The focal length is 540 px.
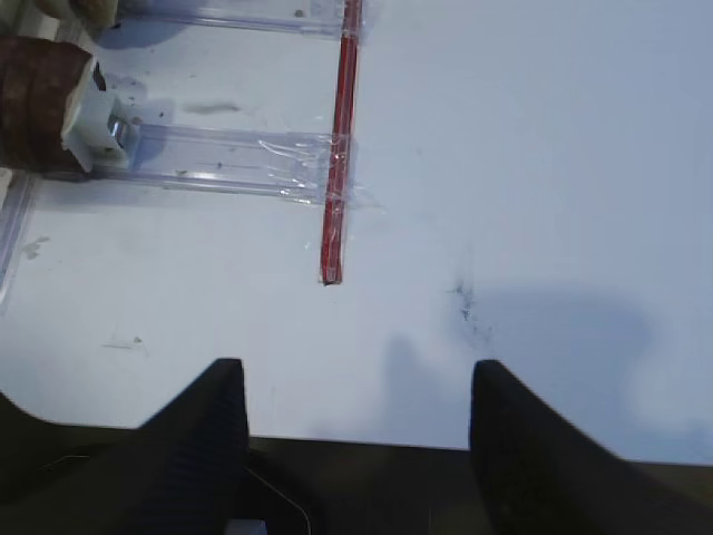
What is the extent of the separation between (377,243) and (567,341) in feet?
0.360

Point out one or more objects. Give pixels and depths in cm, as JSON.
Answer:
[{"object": "meat patties", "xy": [39, 106], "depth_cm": 24.9}, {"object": "red strip", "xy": [340, 144], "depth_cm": 31.0}]

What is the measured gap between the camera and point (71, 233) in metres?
0.286

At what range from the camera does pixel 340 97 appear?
321 millimetres

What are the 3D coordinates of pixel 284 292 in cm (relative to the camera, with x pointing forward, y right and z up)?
(28.1, -3.9, -2.2)

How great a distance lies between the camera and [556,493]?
0.071 meters

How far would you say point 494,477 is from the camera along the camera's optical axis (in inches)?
2.90

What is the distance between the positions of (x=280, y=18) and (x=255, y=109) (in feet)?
0.216

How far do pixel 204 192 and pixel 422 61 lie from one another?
0.499 ft

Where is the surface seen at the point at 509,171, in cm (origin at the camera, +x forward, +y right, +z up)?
(30.9, 8.5, 4.5)

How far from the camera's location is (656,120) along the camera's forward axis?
324 mm

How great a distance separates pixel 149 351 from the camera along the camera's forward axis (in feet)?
0.881

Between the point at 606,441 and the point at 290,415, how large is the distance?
153mm

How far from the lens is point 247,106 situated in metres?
0.316

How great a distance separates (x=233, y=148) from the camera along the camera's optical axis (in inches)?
12.06

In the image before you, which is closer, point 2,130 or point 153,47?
point 2,130

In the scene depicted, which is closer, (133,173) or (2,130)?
(2,130)

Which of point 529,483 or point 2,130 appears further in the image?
point 2,130
